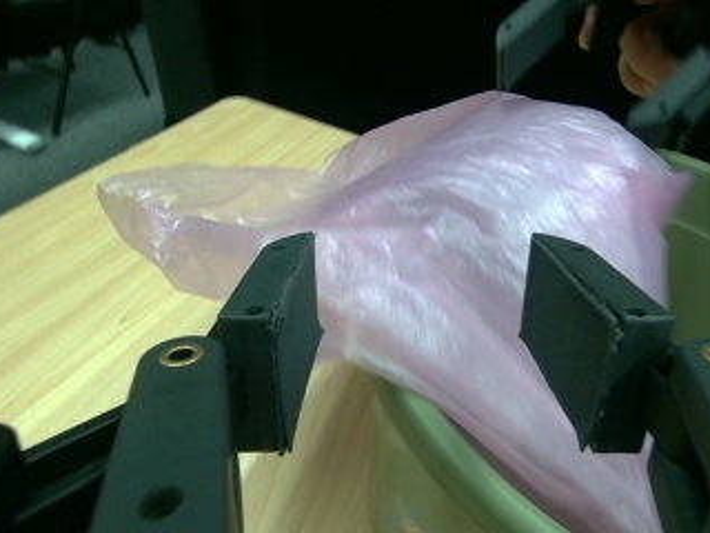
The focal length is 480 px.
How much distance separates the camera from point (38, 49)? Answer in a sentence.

The camera is separated from point (38, 49) by 211.6 cm.

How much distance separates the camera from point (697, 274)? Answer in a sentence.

The camera is separated from point (697, 274) by 23.3 cm.

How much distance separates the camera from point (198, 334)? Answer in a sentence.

The camera is separated from point (198, 334) by 37.4 cm.

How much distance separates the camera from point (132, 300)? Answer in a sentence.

The camera is separated from point (132, 300) by 39.4 cm.

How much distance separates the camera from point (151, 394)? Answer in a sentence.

The camera is separated from point (151, 394) by 6.3 cm.

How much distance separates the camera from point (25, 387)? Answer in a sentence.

The camera is separated from point (25, 387) by 33.2 cm.

